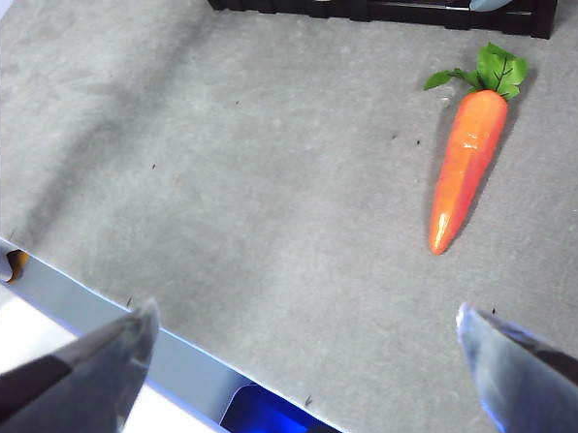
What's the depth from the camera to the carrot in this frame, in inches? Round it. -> ~15 inches
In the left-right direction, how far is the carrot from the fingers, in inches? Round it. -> 6 inches to the right
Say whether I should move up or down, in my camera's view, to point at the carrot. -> Up
